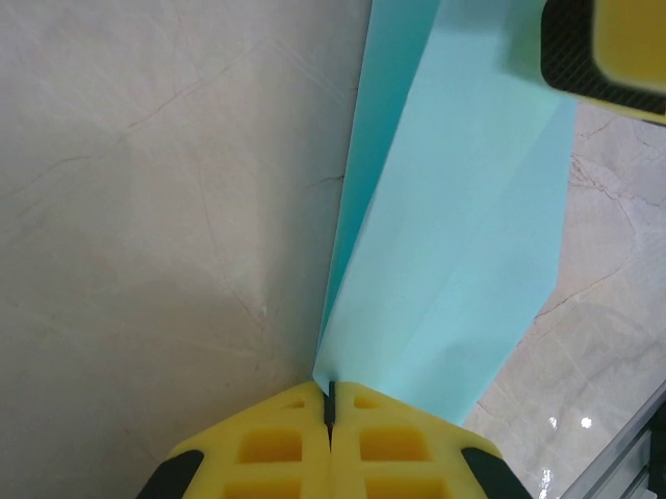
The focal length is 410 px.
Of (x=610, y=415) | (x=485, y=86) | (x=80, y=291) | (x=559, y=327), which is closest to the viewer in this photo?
(x=80, y=291)

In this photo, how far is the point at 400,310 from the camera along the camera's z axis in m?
0.096

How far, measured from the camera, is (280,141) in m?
0.081

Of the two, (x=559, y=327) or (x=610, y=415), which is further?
(x=610, y=415)

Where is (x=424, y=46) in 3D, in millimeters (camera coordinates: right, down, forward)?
(19, -39, 78)

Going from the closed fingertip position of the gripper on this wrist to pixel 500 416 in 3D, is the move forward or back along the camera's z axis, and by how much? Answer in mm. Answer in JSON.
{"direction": "forward", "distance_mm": 49}

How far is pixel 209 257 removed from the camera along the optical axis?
0.076 metres

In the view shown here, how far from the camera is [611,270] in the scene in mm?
180

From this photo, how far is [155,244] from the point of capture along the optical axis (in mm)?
70

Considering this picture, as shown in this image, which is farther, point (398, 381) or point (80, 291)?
point (398, 381)

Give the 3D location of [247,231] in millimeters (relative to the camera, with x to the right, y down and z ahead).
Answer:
(-15, -4, 79)

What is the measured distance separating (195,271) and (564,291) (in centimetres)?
14.3

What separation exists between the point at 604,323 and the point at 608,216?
0.049 m

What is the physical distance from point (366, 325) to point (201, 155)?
49 mm

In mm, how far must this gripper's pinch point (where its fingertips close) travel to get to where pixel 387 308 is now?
26

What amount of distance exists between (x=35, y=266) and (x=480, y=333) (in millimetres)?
111

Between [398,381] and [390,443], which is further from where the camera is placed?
[398,381]

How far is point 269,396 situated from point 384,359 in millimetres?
29

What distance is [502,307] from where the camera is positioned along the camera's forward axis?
0.416ft

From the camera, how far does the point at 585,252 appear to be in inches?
6.44

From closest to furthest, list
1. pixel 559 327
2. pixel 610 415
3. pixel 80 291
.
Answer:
pixel 80 291
pixel 559 327
pixel 610 415

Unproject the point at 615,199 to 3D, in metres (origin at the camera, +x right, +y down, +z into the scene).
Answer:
(0.124, -0.022, 0.174)

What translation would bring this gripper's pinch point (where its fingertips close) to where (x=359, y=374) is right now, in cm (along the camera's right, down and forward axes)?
(0.7, -0.7, 0.1)

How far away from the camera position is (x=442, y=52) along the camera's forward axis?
7.9cm

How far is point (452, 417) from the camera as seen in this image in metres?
0.122

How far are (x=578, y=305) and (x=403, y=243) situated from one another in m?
0.117

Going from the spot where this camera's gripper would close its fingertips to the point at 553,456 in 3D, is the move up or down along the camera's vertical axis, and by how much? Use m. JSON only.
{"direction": "down", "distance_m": 0.052}
